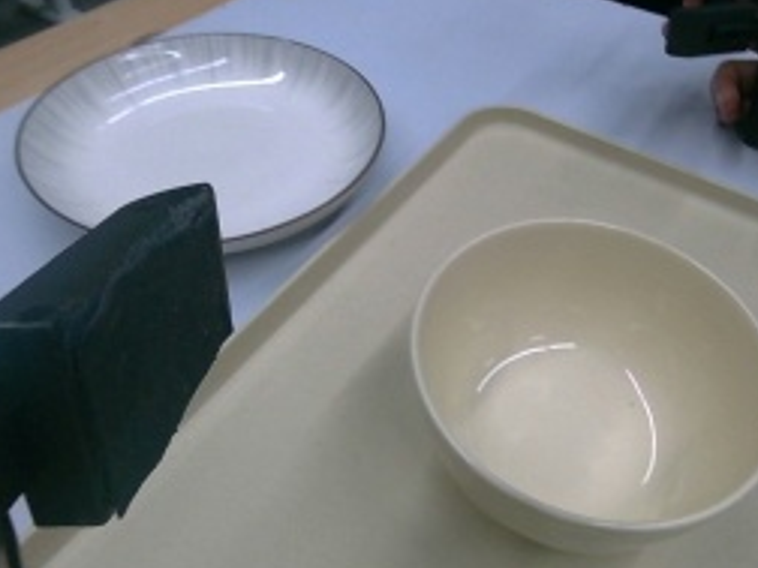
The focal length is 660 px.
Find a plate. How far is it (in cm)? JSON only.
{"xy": [245, 112], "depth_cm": 38.9}
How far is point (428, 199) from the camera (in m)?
0.352
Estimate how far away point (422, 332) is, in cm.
22.2
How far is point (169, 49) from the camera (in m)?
0.389
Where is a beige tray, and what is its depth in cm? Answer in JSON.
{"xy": [302, 512], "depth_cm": 23.2}
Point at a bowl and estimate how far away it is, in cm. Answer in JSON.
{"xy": [597, 377], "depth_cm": 27.9}
